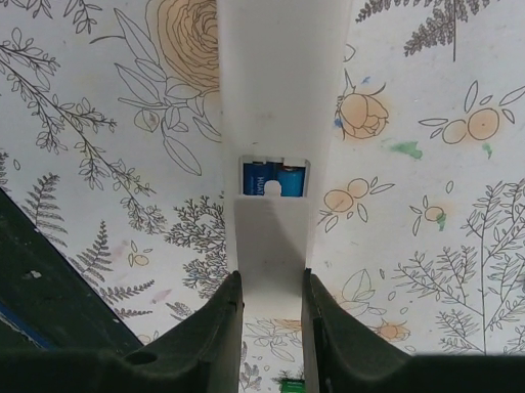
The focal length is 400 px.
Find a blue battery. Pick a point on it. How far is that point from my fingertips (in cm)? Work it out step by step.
Where the fingertips would meet: pixel (274, 281), depth ≈ 14.9 cm
Blue battery: pixel (258, 173), depth ≈ 13.7 cm
Ahead = object depth - fingertip depth = 13.7 - 14.9 = -1.2 cm
Right of the fingertips ≈ -0.5 cm
Down from the fingertips ≈ -3.8 cm
Distance = √(ahead² + right² + down²) = √((-1.2)² + (-0.5)² + (-3.8)²) = 4.0 cm
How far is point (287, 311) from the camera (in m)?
0.168
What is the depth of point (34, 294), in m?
0.229
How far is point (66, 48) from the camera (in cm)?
13.2
